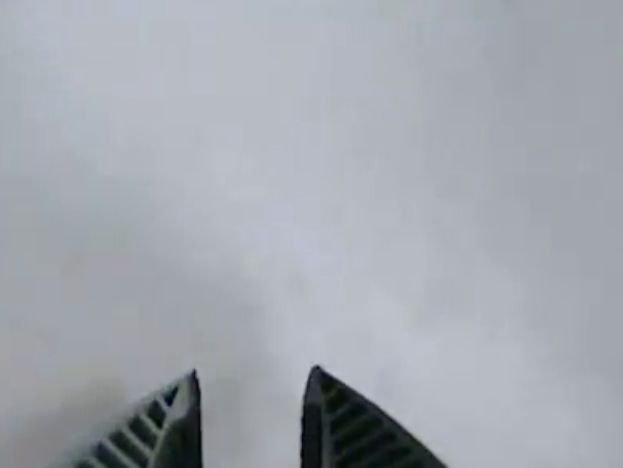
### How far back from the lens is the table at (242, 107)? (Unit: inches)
5.9 inches

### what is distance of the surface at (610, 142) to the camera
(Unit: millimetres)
163 millimetres

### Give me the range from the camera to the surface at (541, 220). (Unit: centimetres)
15.8 centimetres

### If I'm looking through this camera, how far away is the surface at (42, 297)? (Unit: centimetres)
13.8 centimetres

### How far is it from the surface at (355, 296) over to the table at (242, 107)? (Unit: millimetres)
45 millimetres

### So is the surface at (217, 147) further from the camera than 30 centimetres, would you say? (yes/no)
no

